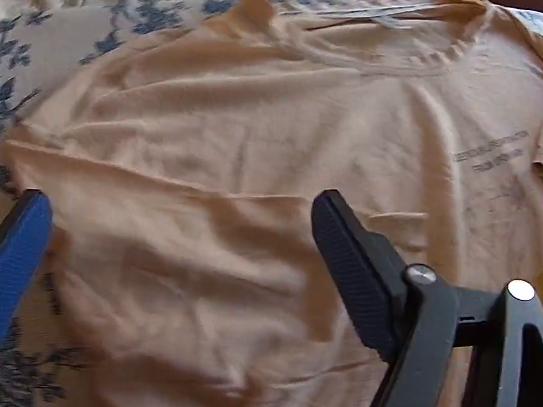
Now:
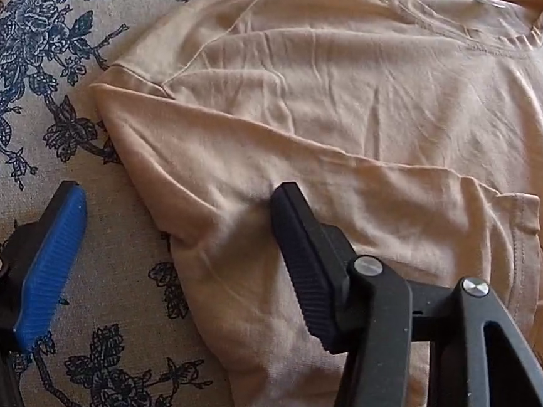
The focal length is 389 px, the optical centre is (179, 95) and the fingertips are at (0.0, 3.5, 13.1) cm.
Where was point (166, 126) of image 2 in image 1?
[53, 172]
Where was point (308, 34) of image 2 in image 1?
[182, 84]
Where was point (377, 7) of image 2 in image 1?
[262, 49]
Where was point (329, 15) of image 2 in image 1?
[215, 63]
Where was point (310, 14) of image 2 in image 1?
[196, 64]
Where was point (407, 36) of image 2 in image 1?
[290, 73]
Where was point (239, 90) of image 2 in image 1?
[116, 138]
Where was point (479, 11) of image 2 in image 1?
[387, 35]
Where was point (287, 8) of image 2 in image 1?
[171, 62]
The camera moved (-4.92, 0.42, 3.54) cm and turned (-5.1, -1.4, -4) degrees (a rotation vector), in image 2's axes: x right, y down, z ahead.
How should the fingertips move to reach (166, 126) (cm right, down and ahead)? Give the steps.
Same point in image 1: (53, 172)
Lens distortion: small
Corrected for the turn = (53, 172) rotated by (5.1, 1.4, 4) degrees = (61, 128)
Disparity in x = 61 − 166 = -105 px
Pixels from centre = 61 − 179 = -118 px
Depth = (focal length × move right − pixels from centre × move ahead) ÷ disparity = (389 × (-4.92) − (-118) × 3.54) ÷ (-105) = (-1913.88 − (-417.72)) ÷ (-105) = -1496.16 ÷ (-105) = 14.2 cm
Right of the camera = (x − centre x) × depth ÷ focal length = (166 − 179) × 14.2 ÷ 389 = -0.5 cm
Down from the camera = (y − centre y) × depth ÷ focal length = (126 − 95) × 14.2 ÷ 389 = 1.1 cm
Offset = (right, down, depth) − fingertips = (-0.5, 1.1, 14.2) − (0.0, 3.5, 13.1) = (-0.5, -2.4, 1.1) cm
Between the fingers? no
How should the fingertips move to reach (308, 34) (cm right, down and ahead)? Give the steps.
Same point in image 1: (182, 84)
Lens distortion: small
Corrected for the turn = (182, 84) rotated by (5.1, 1.4, 4) degrees = (194, 50)
Disparity in x = 194 − 308 = -114 px
Pixels from centre = 194 − 179 = 15 px
Depth = (focal length × move right − pixels from centre × move ahead) ÷ disparity = (389 × (-4.92) − 15 × 3.54) ÷ (-114) = (-1913.88 − 53.1) ÷ (-114) = -1966.98 ÷ (-114) = 17.3 cm
Right of the camera ≈ 6.0 cm
Down from the camera ≈ -2.8 cm
Offset = (right, down, depth) − fingertips = (6.0, -2.8, 17.3) − (0.0, 3.5, 13.1) = (6.0, -6.3, 4.2) cm
Between the fingers? no
